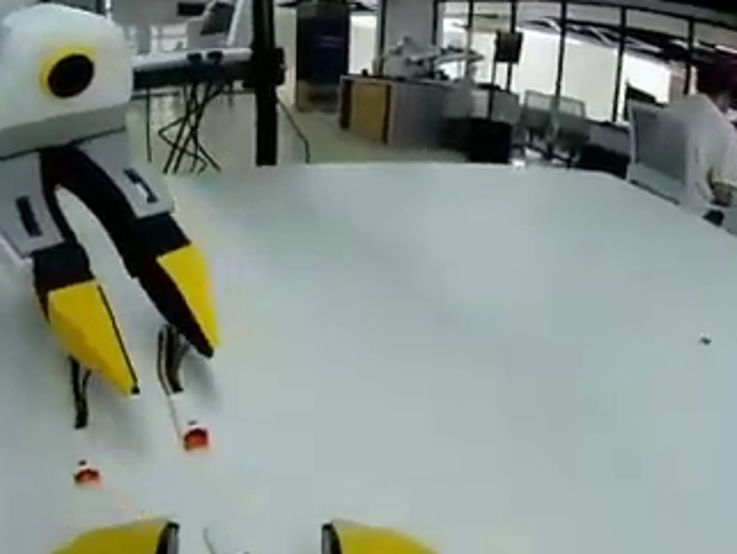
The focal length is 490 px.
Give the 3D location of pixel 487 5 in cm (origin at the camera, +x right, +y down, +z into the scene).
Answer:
(181.2, -356.5, 567.0)

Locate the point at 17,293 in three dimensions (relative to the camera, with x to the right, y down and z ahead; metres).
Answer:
(-0.231, 0.007, 0.261)

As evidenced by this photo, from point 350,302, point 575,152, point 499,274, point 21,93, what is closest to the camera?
point 21,93

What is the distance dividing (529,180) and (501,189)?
5.28 inches

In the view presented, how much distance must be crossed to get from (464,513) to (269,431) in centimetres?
8.8

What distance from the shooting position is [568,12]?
4.963 m

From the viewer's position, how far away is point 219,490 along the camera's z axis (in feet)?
0.524

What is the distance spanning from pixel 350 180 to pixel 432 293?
30.4cm

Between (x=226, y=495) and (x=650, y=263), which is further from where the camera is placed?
(x=650, y=263)

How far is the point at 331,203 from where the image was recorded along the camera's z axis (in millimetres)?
501

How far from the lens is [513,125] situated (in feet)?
14.994

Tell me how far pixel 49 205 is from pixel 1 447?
11.1 centimetres

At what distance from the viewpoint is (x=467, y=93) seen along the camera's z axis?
5055 mm

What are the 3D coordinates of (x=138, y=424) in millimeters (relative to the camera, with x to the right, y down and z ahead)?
(-95, 63, 181)

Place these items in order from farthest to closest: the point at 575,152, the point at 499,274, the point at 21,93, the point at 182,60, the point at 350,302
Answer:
the point at 575,152
the point at 182,60
the point at 499,274
the point at 350,302
the point at 21,93

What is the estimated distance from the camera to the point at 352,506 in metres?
0.164

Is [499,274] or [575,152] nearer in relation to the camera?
[499,274]

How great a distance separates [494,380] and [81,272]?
0.682 ft

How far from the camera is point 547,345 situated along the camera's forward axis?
0.293 meters

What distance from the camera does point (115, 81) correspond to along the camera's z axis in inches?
7.40

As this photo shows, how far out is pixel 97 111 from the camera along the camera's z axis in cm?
19.0

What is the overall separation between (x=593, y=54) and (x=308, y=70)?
3.461 metres
